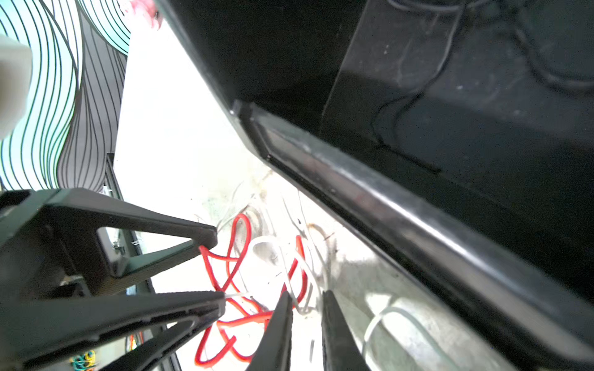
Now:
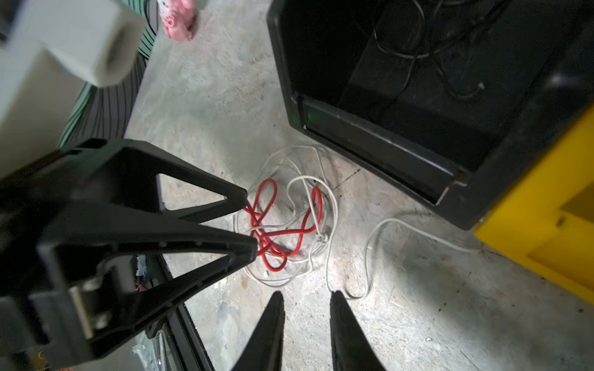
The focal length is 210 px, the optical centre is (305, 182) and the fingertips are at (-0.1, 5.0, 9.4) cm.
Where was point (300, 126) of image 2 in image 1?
[258, 153]
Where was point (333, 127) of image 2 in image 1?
[308, 162]
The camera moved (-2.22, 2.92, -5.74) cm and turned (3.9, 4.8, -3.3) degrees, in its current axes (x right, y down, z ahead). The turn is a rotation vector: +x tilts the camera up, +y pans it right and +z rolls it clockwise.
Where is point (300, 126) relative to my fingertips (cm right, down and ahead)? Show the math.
Match in image 1: (258, 153)
Lens distortion: small
With the camera's turn undone = (258, 153) rotated by (-3.9, -4.8, 3.3) degrees = (241, 164)
Disparity in x = 241 - 300 = -59 px
Pixels from centre = 241 - 305 = -64 px
Depth = (focal length * move right - pixels from centre * move ahead) / disparity = (210 * (-2.22) - (-64) * (-5.74)) / (-59) = (-466.2 - 367.36) / (-59) = -833.56 / (-59) = 14.1 cm
Right of the camera ~ -0.3 cm
Down from the camera ~ -3.5 cm
Offset = (right, down, depth) - fingertips = (-0.3, -3.5, 14.1) - (-0.1, 5.0, 9.4) = (-0.2, -8.5, 4.7) cm
Is that point where the fingertips would close? no
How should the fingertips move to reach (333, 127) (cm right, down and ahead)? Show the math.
Match in image 1: (308, 162)
Lens distortion: small
With the camera's turn undone = (308, 162) rotated by (-3.9, -4.8, 3.3) degrees = (291, 176)
Disparity in y = 176 - 127 = 49 px
Pixels from centre = 176 - 182 = -6 px
Depth = (focal length * move down - pixels from centre * move ahead) / disparity = (210 * 2.92 - (-6) * (-5.74)) / 49 = (613.2 - 34.44) / 49 = 578.76 / 49 = 11.8 cm
Right of the camera ~ 1.6 cm
Down from the camera ~ -2.9 cm
Offset = (right, down, depth) - fingertips = (1.6, -2.9, 11.8) - (-0.1, 5.0, 9.4) = (1.7, -7.9, 2.4) cm
Is that point where the fingertips would close? no
